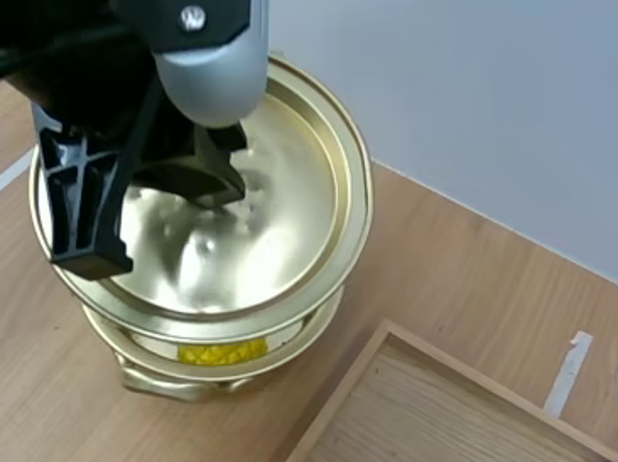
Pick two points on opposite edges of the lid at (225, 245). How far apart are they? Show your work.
Physical size ≈ 15.5 cm
Edge pixels: (133, 329), (355, 129)
Apparent size = √((355 − 133)² + (329 − 129)²) = 299 px
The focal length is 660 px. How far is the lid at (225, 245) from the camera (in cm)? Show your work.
Distance = focal length × physical size ÷ apparent size = 660 × 15.5 ÷ 299 = 34.2 cm
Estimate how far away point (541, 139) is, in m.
0.454
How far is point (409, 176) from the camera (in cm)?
55.0
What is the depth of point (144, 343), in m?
0.357
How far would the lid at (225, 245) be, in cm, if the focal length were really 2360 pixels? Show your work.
Distance = focal length × physical size ÷ apparent size = 2360 × 15.5 ÷ 299 = 122.3 cm
